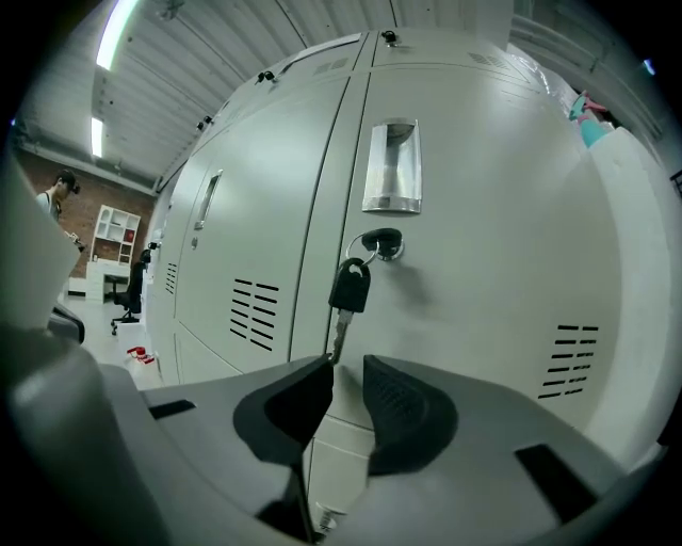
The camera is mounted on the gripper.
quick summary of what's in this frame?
A gripper with black fingertips is in front of pale metal lockers, with a key hanging from a ring at one lock and a person in the background.
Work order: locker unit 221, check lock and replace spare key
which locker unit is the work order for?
Unit 221
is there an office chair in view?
Yes, a black one on the left.
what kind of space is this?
It's an indoor room with a corrugated ceiling, strip lights and a brick wall at the back.
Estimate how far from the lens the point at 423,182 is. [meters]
Close to 0.126 metres.
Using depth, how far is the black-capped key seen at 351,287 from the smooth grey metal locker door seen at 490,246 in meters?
0.119 metres
